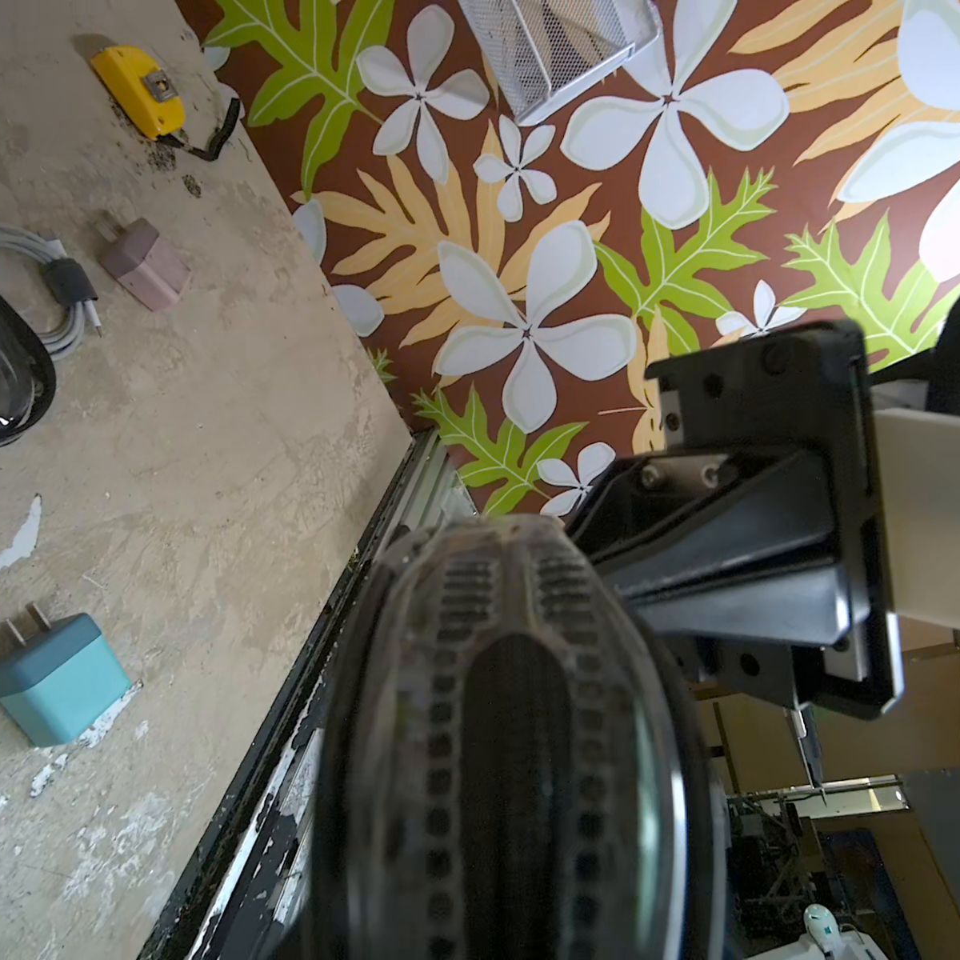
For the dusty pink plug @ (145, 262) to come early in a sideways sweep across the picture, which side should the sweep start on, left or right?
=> Left.
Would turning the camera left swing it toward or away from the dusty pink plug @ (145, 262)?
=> Toward.
